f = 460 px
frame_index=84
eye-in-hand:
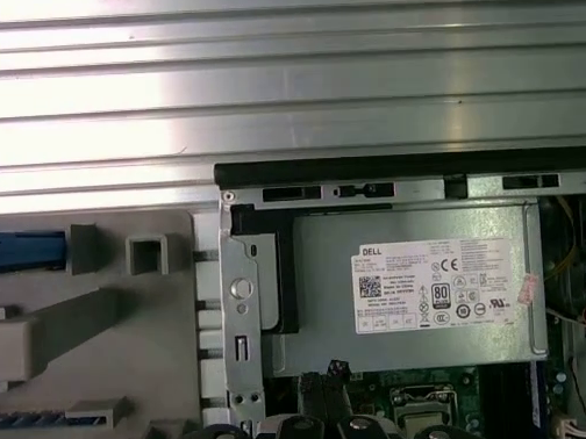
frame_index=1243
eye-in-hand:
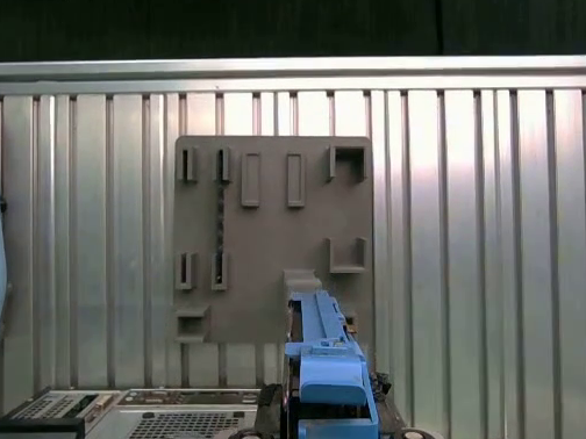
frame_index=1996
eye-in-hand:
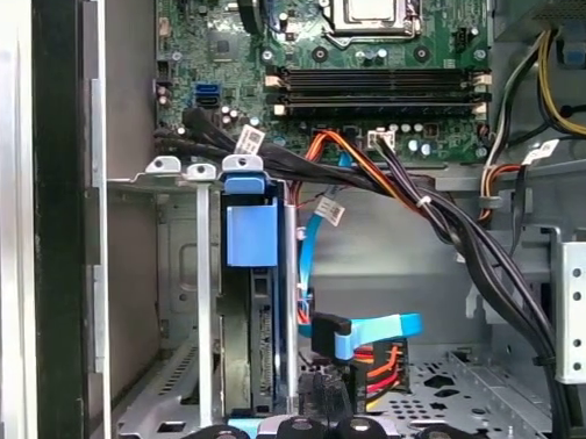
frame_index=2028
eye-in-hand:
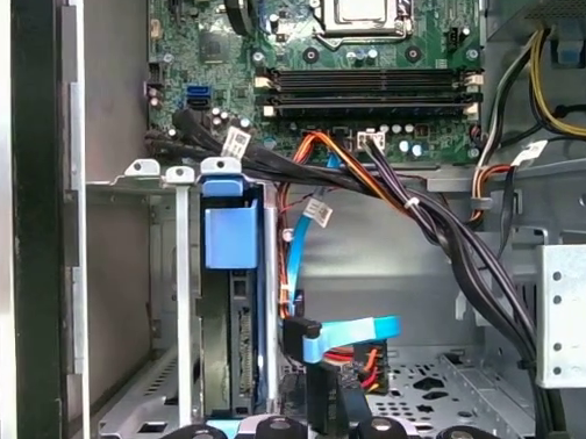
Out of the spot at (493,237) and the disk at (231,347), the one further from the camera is the spot at (493,237).
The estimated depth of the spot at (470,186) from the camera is 0.340m.
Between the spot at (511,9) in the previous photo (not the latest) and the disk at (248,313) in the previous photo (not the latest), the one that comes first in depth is the disk at (248,313) in the previous photo (not the latest).
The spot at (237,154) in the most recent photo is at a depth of 0.270m.
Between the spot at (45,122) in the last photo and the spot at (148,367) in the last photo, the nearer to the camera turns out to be the spot at (45,122) in the last photo.
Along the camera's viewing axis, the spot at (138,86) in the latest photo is 0.318m out.
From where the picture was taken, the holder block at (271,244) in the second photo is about 0.481m away.
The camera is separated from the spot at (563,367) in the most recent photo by 0.193m.
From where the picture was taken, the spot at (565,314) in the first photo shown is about 0.356m away.
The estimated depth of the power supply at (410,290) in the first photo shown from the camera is 0.220m.
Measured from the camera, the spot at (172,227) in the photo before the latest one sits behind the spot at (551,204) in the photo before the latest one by 0.090m.
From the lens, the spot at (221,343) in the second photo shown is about 0.488m away.
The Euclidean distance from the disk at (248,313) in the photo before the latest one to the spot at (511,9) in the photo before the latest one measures 0.283m.
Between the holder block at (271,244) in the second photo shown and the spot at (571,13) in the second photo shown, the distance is 1.353m.
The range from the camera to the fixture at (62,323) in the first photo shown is 0.272m.
